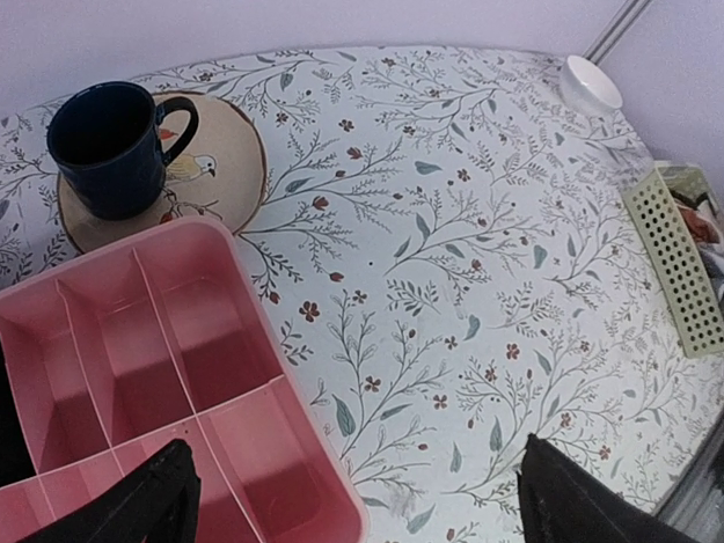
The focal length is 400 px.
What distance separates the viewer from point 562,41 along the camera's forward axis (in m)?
0.60

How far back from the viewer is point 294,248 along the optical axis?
341 millimetres

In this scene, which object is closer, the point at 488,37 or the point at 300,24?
the point at 300,24

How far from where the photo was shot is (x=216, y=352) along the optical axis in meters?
0.28

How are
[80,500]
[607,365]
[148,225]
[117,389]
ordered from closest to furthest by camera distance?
[80,500] < [117,389] < [148,225] < [607,365]

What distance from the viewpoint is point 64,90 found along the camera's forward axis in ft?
1.08

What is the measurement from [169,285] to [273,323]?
9.0 cm

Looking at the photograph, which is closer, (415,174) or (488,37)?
(415,174)

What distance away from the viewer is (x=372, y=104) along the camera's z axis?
434 millimetres

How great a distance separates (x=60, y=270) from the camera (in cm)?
20.2

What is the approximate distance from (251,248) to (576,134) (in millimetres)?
518

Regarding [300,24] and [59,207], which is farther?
[300,24]

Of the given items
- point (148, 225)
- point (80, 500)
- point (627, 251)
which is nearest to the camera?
point (80, 500)

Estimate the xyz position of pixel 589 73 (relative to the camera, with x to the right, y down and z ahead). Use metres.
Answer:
(0.374, -0.323, 0.519)

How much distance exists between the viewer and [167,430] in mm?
205

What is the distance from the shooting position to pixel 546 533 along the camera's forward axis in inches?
3.02

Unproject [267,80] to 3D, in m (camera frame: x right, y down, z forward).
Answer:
(-0.109, -0.220, 0.410)

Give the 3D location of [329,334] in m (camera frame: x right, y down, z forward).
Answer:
(-0.027, 0.051, 0.321)

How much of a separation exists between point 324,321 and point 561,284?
0.886 ft

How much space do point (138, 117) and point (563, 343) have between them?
457 mm

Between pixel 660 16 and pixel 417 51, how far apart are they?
533 millimetres

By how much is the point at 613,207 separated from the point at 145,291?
0.59 m

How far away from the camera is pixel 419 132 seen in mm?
436
